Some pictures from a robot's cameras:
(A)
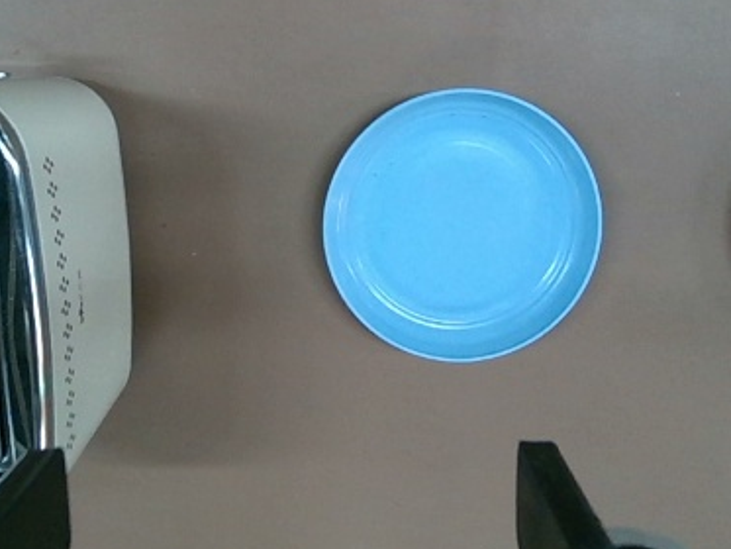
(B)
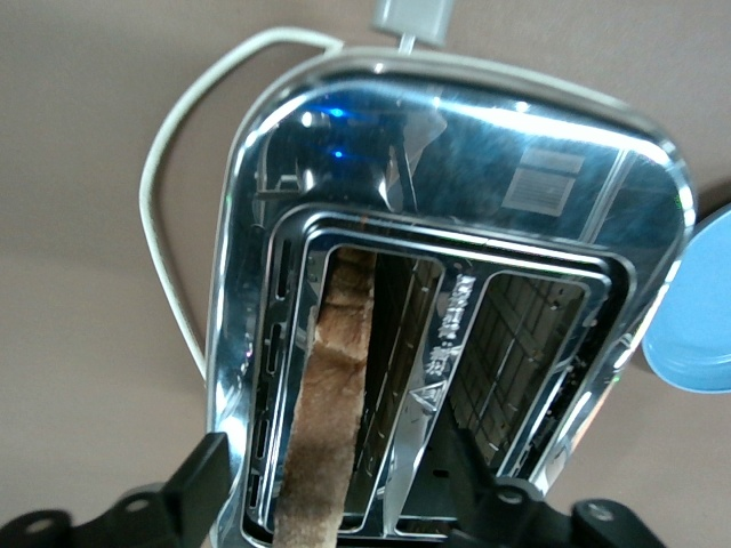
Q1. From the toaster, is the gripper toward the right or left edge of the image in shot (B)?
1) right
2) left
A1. 2

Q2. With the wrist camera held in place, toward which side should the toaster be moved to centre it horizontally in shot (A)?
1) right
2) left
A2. 1

